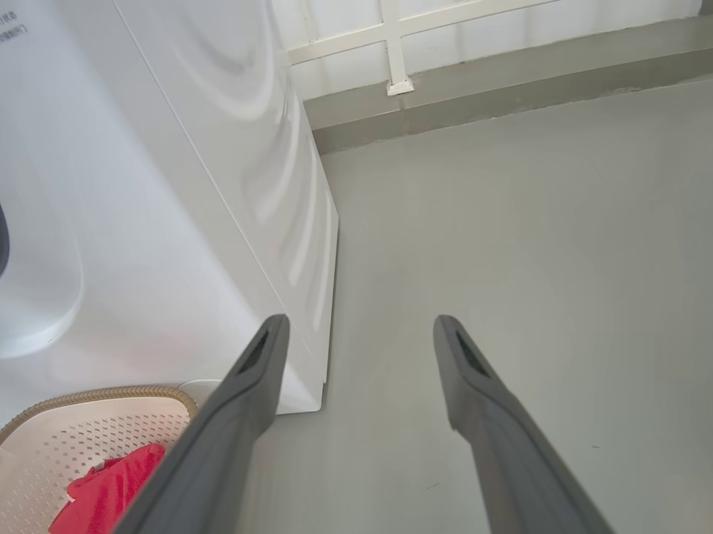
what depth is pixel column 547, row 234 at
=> 603 millimeters
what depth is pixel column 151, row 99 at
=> 218 millimeters
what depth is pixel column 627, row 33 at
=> 938 millimeters
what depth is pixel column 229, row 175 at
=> 301 millimeters
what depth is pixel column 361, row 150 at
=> 974 millimeters
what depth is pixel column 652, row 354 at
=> 427 millimeters
